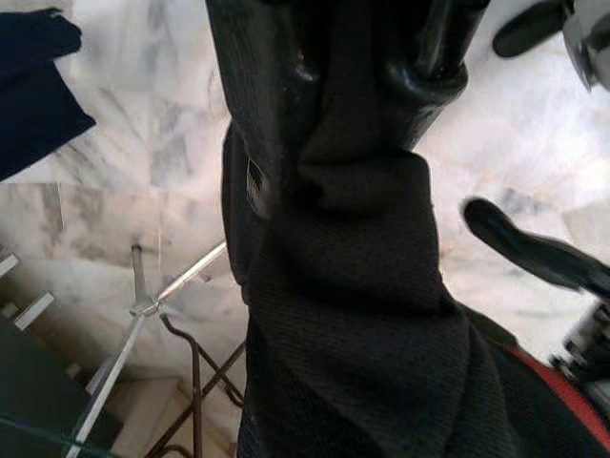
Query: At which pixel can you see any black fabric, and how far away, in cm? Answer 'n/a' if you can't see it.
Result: (x=353, y=285), 6 centimeters
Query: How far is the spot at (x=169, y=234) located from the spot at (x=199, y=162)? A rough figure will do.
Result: distance from the spot at (x=169, y=234) to the spot at (x=199, y=162) is roughly 28 centimeters
